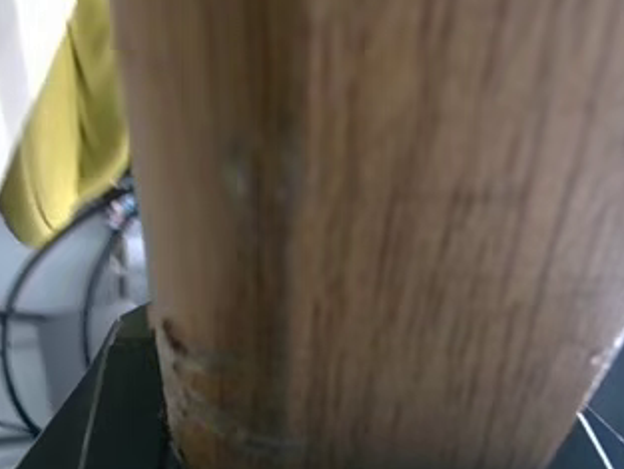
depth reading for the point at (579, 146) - 4.4 cm
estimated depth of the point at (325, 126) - 4.1 cm
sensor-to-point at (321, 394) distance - 5.1 cm
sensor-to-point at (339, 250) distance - 4.6 cm
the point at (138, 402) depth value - 6.7 cm
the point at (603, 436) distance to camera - 6.7 cm
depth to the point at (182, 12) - 4.0 cm
